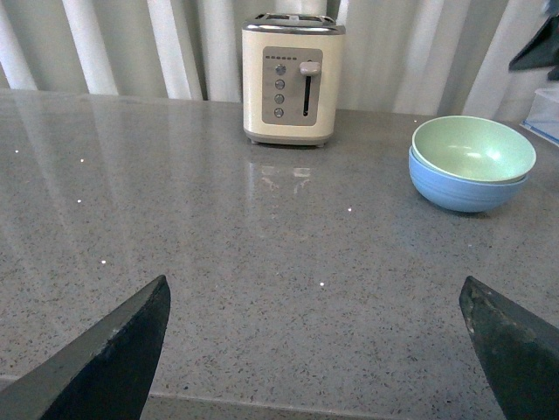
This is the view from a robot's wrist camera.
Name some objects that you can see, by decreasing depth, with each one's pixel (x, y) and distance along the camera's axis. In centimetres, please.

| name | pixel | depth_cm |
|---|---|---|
| clear plastic container | [542, 119] | 70.0 |
| white curtain | [424, 57] | 69.1 |
| cream toaster | [292, 64] | 49.9 |
| light green bowl | [472, 149] | 46.3 |
| blue bowl | [454, 193] | 39.6 |

